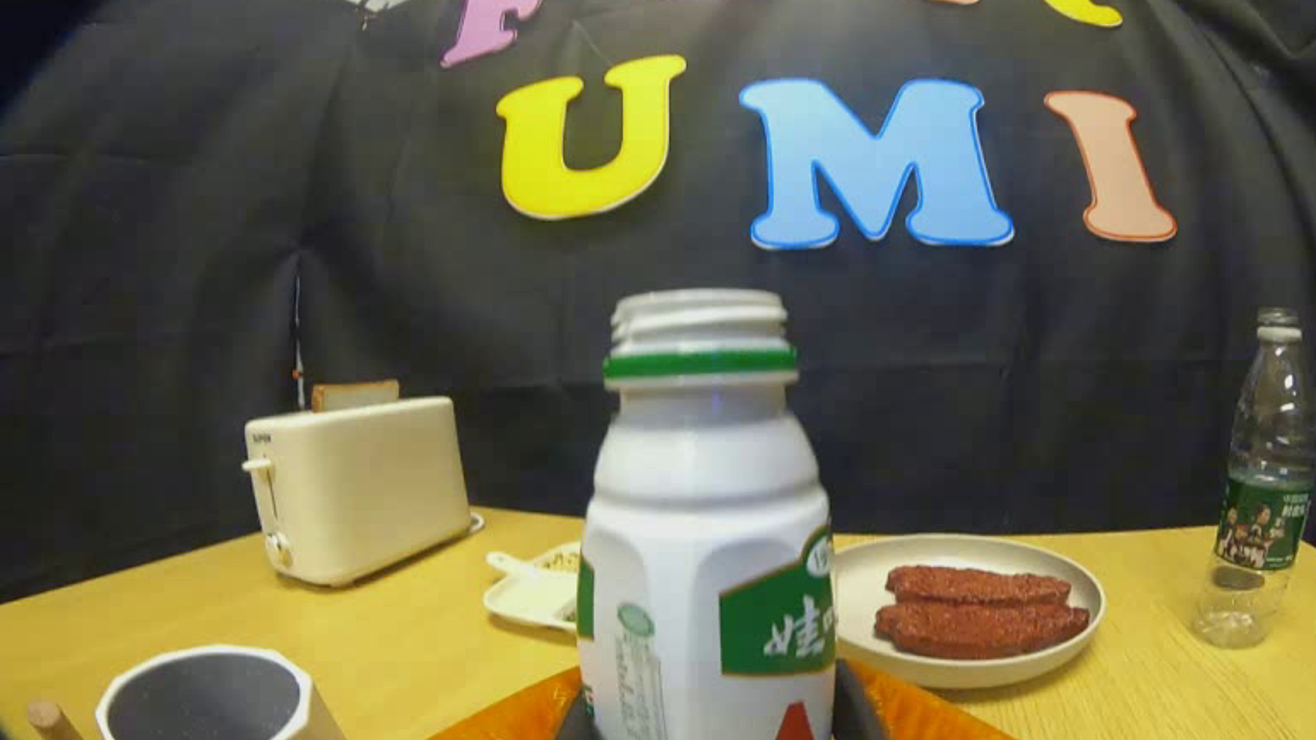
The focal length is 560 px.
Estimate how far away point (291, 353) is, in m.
0.93
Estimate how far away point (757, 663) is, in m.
0.10
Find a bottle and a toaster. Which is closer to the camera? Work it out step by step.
Bottle: at (707, 533), depth ≈ 9.7 cm
Toaster: at (349, 468), depth ≈ 41.6 cm
Depths: 9.7 < 41.6
Answer: bottle
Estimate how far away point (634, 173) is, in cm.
71.0
